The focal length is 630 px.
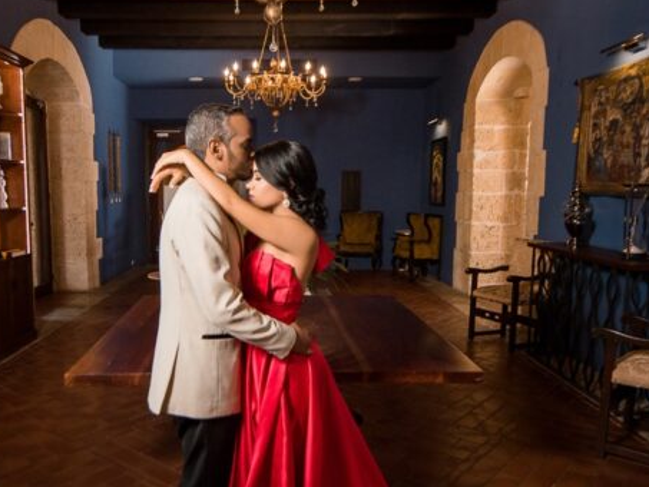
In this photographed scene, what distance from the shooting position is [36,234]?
7.51 meters

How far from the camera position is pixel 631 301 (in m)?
4.20

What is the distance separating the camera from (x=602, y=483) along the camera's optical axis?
2.93 meters

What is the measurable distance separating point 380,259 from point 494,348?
5473 millimetres

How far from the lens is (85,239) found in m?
7.91

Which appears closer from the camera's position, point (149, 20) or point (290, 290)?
point (290, 290)

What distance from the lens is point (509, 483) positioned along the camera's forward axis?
2.89 metres

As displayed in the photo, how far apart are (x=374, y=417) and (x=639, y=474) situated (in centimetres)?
139

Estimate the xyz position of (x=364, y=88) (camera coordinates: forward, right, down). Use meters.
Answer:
(10.94, 0.62, -2.58)

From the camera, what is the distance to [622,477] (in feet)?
9.83

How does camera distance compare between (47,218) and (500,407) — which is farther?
(47,218)

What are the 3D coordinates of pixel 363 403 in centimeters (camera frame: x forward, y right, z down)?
(401, 23, 104)

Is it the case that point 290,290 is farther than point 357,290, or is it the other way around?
point 357,290

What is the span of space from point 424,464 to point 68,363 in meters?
2.92

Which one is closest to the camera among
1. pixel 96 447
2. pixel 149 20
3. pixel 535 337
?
pixel 96 447

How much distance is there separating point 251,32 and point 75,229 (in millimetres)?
3540

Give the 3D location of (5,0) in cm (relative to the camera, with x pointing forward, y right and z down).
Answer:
(563, -289, -217)

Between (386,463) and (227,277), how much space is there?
6.16ft

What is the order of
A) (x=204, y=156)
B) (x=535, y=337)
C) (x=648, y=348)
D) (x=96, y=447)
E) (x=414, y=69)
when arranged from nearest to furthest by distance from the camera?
(x=204, y=156)
(x=96, y=447)
(x=648, y=348)
(x=535, y=337)
(x=414, y=69)

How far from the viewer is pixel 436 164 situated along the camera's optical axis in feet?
32.7

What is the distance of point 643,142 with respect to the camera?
4.37 meters

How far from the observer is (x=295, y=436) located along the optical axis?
67.6 inches

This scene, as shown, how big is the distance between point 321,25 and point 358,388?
17.3 ft
